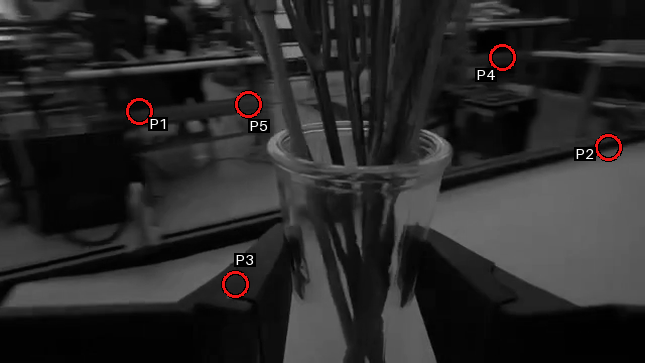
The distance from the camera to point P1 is 2.25 metres.
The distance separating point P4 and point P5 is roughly 2.68 metres.
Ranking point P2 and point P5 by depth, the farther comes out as point P5.
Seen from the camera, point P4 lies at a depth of 3.36 metres.
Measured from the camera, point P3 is 0.06 metres away.
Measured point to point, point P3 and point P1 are 2.58 metres apart.
